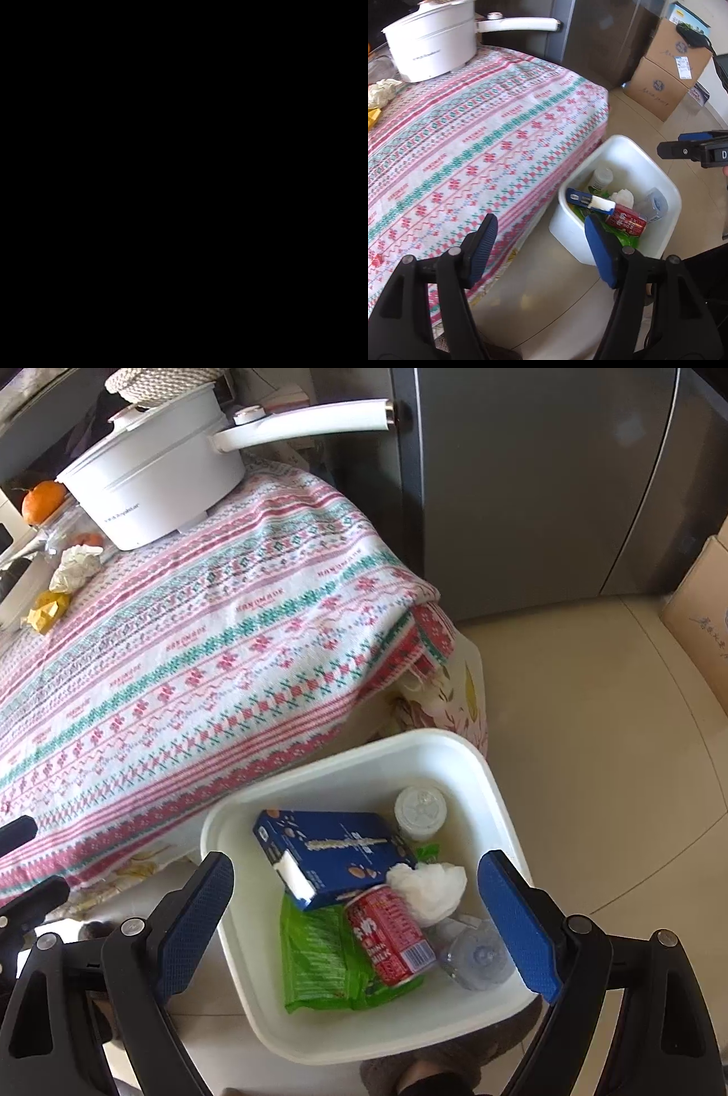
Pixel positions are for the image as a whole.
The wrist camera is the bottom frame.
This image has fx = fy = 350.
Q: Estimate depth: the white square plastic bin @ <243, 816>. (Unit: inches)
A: 10.3
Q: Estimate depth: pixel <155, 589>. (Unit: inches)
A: 11.7
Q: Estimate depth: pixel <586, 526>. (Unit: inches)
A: 14.9
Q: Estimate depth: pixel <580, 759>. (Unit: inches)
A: 18.8
